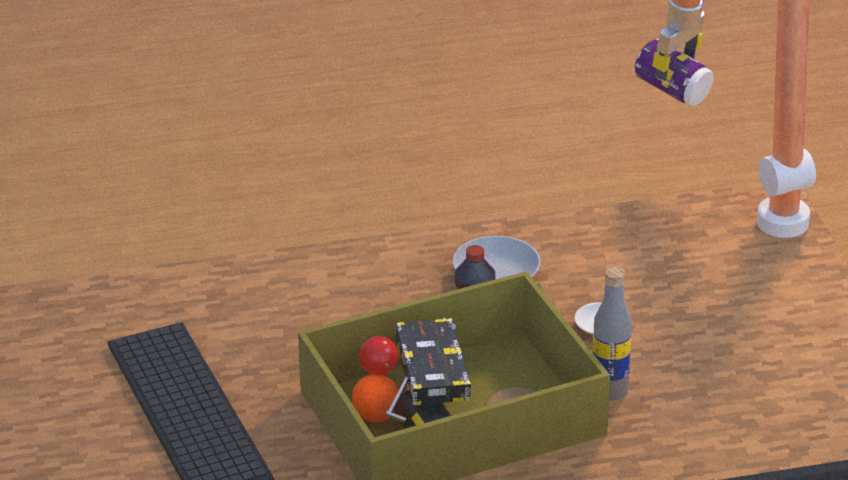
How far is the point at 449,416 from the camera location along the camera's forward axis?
3955 millimetres

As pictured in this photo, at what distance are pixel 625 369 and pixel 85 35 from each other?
2.833 meters

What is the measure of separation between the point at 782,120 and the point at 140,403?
1.188 meters

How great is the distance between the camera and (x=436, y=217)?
595.1 centimetres

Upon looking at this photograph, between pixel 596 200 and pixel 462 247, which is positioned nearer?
pixel 462 247

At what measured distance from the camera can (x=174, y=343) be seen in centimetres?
427.7

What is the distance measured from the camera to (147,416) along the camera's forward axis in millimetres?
4138

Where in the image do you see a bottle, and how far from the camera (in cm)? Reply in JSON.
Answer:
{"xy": [614, 334], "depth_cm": 409.9}

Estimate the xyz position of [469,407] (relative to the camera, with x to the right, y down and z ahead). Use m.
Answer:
(0.072, 0.267, 4.158)

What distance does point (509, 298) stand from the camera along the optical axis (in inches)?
167.91

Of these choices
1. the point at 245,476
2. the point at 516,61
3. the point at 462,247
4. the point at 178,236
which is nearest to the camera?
the point at 245,476

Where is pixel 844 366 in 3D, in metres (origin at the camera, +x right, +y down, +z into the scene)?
(0.683, 0.206, 4.244)

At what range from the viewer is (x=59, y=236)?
589.9 cm

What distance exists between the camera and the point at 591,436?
4091 mm

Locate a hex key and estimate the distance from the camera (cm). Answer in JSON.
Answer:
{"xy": [395, 402], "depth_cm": 402.0}

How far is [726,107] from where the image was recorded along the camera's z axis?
6.326 m

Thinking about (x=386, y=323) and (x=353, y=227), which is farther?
(x=353, y=227)

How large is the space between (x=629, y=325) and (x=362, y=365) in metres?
0.424

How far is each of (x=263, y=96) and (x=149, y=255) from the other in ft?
2.303
